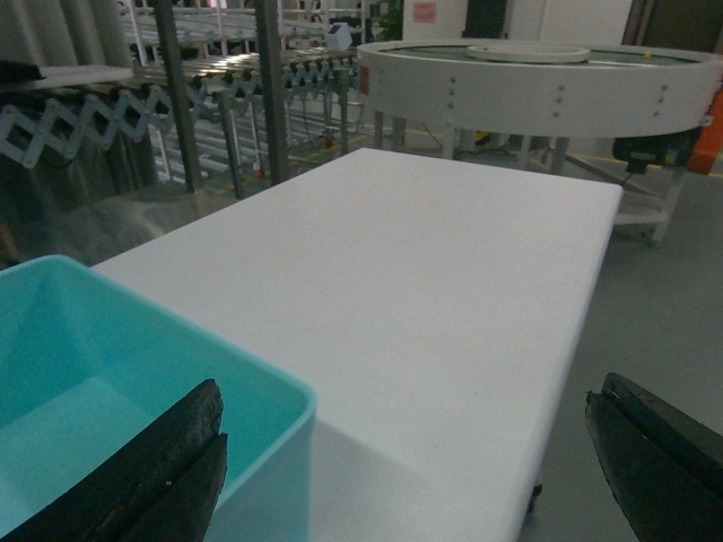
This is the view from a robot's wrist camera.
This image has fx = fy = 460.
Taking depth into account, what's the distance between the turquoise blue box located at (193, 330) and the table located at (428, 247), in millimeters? 372 millimeters
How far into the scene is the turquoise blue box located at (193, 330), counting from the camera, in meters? 0.229 meters
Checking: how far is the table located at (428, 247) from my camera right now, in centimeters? 55.8 centimeters
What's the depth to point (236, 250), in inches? 21.7 inches
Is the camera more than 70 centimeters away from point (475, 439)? no
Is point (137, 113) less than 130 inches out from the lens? yes
